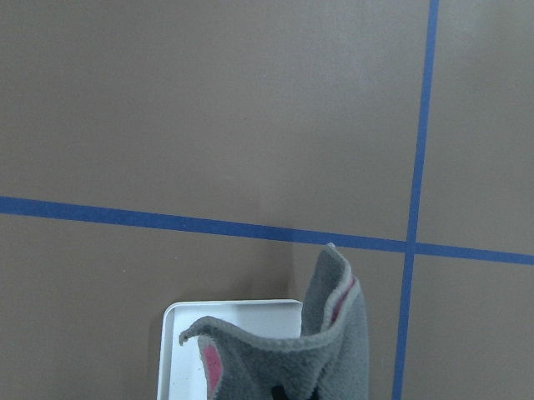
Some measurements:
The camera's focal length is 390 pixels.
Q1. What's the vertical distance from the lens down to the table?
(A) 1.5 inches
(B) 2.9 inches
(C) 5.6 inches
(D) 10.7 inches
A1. (D) 10.7 inches

